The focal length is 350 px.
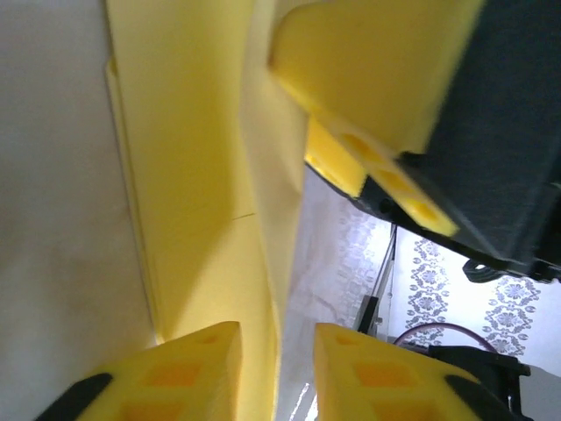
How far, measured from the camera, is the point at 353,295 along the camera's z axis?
33.5cm

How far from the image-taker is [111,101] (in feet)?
0.229

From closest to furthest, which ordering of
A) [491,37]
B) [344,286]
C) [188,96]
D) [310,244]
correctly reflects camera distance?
[491,37] → [188,96] → [310,244] → [344,286]

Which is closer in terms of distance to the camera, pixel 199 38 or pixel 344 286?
pixel 199 38

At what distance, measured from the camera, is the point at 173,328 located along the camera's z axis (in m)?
0.095

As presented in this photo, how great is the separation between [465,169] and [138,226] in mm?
71

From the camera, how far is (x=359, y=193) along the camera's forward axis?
0.135 m

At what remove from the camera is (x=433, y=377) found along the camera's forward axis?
2.50 inches

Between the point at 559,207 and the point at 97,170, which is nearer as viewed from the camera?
the point at 97,170

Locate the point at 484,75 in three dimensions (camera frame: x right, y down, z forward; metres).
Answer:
(0.039, -0.025, 0.063)

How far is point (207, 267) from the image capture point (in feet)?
0.341

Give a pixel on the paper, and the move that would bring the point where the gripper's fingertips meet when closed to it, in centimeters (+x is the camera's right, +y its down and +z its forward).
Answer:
[197, 175], offset (-2.2, -4.5, 0.1)

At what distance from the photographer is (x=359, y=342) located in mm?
78

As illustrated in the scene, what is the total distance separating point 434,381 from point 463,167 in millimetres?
40

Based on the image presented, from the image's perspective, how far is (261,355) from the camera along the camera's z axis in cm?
14.4

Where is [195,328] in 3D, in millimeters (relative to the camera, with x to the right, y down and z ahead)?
(-24, 34, 103)

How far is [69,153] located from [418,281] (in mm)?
674

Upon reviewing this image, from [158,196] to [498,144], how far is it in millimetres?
75
